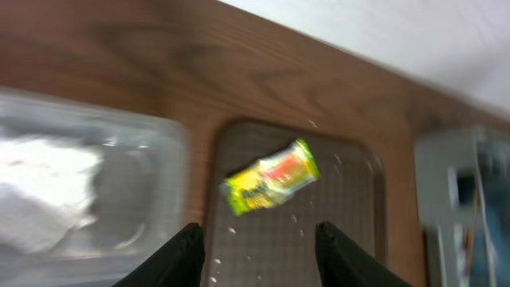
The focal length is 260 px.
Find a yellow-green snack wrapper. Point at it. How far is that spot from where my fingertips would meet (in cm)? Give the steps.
Where the fingertips would meet: at (254, 235), depth ~ 9.5 cm
Yellow-green snack wrapper: at (263, 186), depth ~ 34.0 cm
Ahead = object depth - fingertip depth = 34.0 - 9.5 = 24.5 cm
Right of the fingertips ~ 0.9 cm
Down from the fingertips ~ 2.3 cm
Straight-line distance = sqrt(ahead**2 + right**2 + down**2) = sqrt(24.5**2 + 0.9**2 + 2.3**2) = 24.6 cm
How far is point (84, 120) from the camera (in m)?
0.27
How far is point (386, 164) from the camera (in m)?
0.47
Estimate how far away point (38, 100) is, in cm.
25.6
